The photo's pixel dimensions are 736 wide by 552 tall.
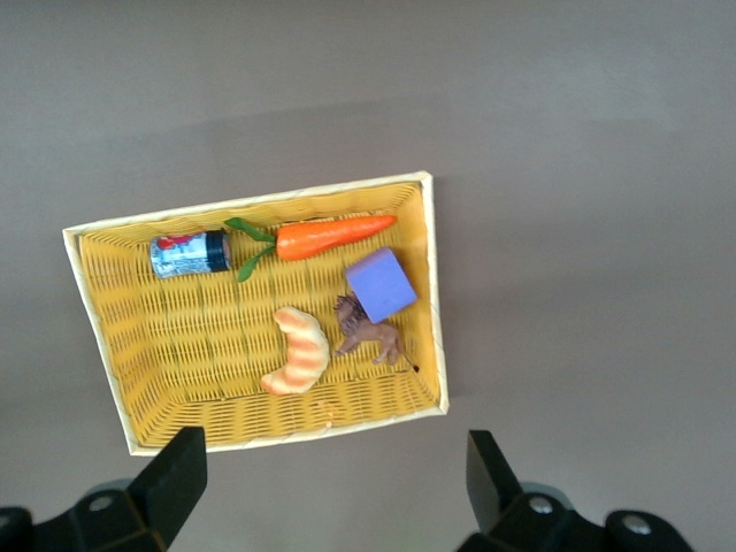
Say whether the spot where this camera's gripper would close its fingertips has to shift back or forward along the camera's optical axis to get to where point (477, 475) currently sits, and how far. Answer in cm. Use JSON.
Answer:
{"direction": "back", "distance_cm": 3.2}

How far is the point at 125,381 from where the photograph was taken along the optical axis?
523 mm

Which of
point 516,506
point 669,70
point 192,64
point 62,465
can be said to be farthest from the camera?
point 62,465

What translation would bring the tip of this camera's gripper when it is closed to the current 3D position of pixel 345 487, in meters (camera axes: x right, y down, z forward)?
(-0.025, 0.238, 0.467)

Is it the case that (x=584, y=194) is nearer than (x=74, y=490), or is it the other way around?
(x=584, y=194)

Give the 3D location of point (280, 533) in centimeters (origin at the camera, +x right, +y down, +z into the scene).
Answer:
(-13.1, 37.0, 63.9)

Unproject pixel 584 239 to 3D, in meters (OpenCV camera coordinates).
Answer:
(0.278, -0.049, 0.575)

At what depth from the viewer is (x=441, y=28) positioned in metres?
0.505

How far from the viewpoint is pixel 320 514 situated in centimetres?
63.8

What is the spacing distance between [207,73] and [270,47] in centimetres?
7.6

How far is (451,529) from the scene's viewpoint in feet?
2.169

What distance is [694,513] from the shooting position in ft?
2.258

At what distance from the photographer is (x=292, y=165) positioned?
0.525 m

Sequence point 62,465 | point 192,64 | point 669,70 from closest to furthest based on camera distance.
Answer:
point 192,64
point 669,70
point 62,465

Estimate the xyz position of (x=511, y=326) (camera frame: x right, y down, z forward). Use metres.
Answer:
(0.187, 0.064, 0.594)

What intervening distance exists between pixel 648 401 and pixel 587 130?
396mm

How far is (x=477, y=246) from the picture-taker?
22.26 inches

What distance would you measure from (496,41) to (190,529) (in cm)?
75.7

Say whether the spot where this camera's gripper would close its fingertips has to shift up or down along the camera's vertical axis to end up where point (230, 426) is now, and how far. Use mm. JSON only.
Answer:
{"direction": "down", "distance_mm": 126}

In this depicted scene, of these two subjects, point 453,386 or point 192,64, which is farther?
point 453,386

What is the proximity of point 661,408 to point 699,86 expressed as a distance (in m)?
0.438

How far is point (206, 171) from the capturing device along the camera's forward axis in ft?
1.703

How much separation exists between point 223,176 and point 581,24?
1.494ft

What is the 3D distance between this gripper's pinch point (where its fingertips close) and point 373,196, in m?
0.365

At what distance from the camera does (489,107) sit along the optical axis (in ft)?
1.733

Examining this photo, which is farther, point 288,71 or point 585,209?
point 585,209

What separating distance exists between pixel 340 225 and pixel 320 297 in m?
0.098
